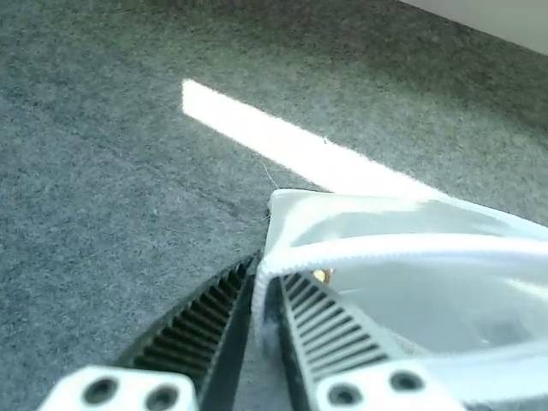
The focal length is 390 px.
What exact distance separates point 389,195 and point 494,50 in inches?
8.21

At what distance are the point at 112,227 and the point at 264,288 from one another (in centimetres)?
21.5

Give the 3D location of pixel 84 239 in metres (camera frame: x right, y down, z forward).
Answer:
(-0.142, 0.025, 0.291)

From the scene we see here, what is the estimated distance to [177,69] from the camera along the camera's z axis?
0.362 m

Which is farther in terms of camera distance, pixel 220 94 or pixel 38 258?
pixel 220 94

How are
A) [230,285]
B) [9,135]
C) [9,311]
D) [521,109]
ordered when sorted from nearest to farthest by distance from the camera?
[230,285]
[9,311]
[9,135]
[521,109]

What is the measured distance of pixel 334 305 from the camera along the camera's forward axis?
4.02 inches

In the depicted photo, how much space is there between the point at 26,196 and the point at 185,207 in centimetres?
12.4

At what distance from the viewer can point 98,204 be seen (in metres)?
0.303

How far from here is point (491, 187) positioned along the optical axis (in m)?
0.323

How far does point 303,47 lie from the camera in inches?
14.95

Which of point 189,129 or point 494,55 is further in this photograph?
point 494,55

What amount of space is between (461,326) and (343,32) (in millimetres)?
291

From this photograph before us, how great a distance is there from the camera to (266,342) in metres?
0.116

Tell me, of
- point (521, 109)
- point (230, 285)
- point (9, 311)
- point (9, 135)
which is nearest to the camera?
point (230, 285)

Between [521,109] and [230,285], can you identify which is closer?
[230,285]

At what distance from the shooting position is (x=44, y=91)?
0.348m

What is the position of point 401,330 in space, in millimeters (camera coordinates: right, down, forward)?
(87, 86, 266)

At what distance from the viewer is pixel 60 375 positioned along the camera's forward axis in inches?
9.91

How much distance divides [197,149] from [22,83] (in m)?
0.176

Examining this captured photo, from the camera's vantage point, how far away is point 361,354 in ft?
0.278

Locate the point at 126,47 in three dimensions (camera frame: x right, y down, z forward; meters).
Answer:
(-0.141, -0.151, 0.372)

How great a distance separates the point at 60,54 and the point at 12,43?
52mm
